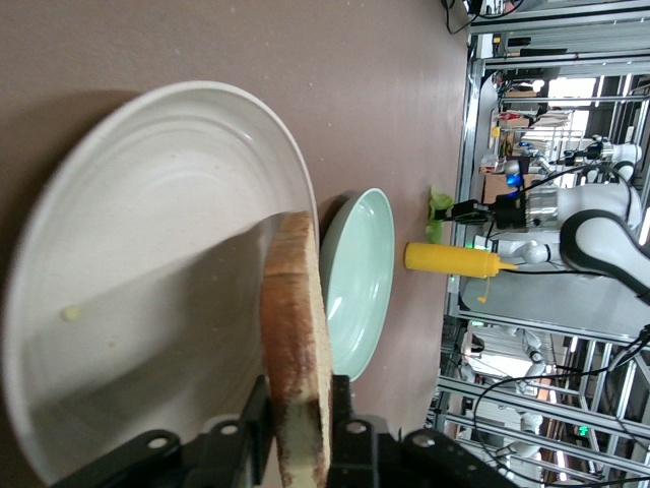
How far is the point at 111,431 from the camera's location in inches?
6.41

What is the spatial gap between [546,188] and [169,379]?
29.58 inches

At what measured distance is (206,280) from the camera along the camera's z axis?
0.213m

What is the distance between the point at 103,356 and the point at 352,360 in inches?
12.60

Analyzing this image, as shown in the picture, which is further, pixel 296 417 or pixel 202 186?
pixel 202 186

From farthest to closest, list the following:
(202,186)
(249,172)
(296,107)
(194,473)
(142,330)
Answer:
(296,107) → (249,172) → (202,186) → (142,330) → (194,473)

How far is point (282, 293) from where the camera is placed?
129mm

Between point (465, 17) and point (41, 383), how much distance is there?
1206 millimetres

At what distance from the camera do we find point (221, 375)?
0.232 metres

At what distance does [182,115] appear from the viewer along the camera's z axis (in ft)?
0.577

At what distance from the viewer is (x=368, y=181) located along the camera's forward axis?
0.460 m

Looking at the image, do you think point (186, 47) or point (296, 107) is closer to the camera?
point (186, 47)

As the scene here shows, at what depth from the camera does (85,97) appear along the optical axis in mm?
147

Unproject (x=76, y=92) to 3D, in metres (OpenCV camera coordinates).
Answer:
(-0.093, -0.058, 0.144)

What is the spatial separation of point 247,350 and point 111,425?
100mm

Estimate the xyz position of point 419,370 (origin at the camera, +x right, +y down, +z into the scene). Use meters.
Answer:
(0.236, 0.314, 1.010)

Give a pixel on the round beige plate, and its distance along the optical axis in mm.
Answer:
[132,254], 167 mm

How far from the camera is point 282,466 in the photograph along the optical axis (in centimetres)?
13.9
